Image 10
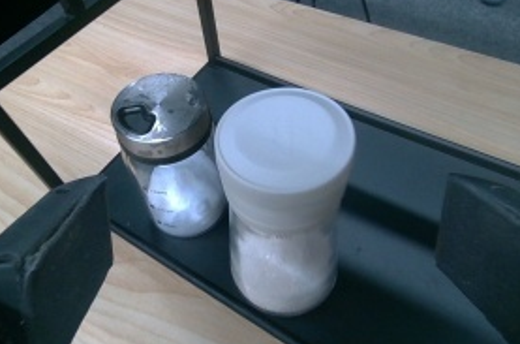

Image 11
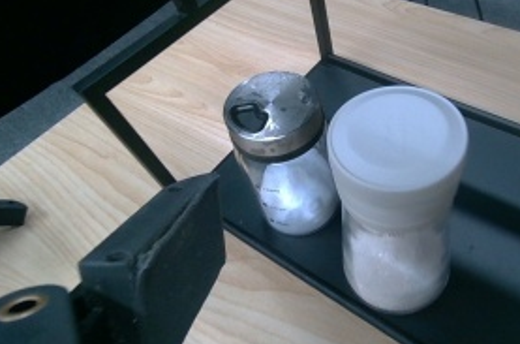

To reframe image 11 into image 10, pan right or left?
Right
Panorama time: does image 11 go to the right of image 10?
No
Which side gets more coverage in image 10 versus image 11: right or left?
Right
